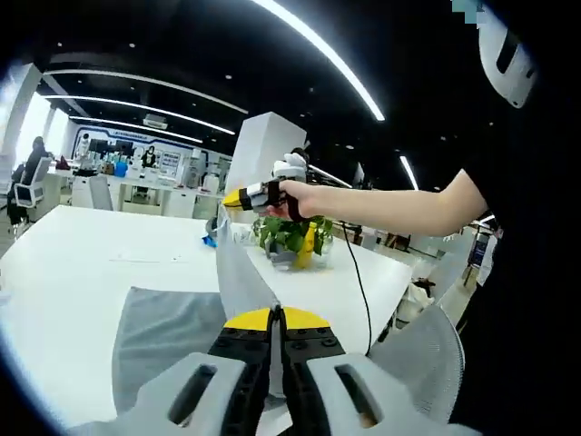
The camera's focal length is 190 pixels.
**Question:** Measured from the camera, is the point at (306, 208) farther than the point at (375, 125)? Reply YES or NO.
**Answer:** NO

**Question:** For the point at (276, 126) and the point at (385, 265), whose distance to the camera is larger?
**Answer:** the point at (276, 126)

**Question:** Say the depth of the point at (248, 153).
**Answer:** about 3.68 m

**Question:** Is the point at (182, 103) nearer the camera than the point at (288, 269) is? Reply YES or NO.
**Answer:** NO

